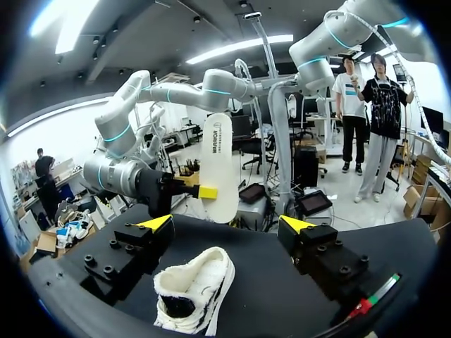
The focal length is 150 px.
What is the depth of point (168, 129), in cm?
564.7
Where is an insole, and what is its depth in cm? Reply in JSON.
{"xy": [217, 170], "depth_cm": 32.0}
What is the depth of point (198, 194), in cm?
29.8
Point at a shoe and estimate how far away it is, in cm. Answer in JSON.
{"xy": [194, 289], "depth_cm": 21.3}
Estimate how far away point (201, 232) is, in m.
0.389
